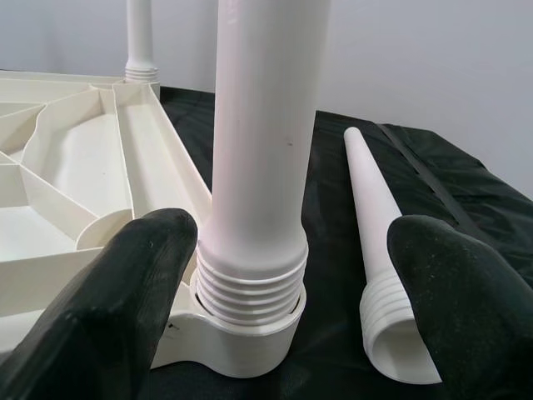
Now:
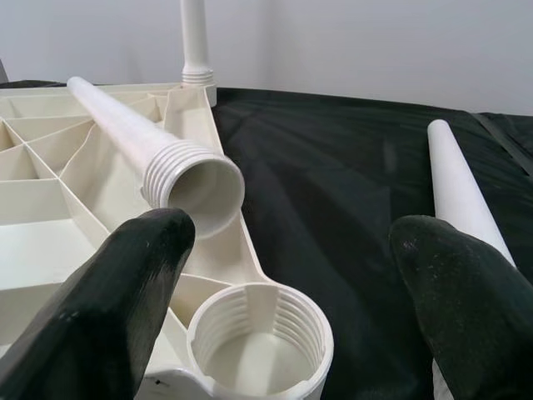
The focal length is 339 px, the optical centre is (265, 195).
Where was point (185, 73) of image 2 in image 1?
[128, 68]
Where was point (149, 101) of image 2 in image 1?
[92, 93]
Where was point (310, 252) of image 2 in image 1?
hidden
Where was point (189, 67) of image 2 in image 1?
[133, 62]
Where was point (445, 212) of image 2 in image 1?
[361, 199]
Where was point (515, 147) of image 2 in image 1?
[409, 153]
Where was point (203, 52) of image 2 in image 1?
[146, 51]
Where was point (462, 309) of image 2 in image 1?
on the gripper
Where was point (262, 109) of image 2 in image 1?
[202, 109]
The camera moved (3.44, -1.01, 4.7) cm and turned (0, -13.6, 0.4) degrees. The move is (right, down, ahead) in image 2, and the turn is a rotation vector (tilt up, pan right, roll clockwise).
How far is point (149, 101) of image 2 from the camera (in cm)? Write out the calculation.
Same point in image 1: (92, 93)
Lens distortion: small
With the camera's turn undone = (92, 93) rotated by (0, 13.6, -0.4) degrees = (183, 102)
Parallax in x = 183 - 149 = 34 px
Pixels from centre = 183 - 265 = -82 px
Depth = (focal length * move right - pixels from centre * move ahead) / parallax = (339 * 3.44 - (-82) * 4.7) / 34 = (1166.16 - (-385.4)) / 34 = 1551.56 / 34 = 45.6 cm
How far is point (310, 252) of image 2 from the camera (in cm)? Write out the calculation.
Same point in image 1: hidden, so can't triangulate
Depth: about 25.1 cm
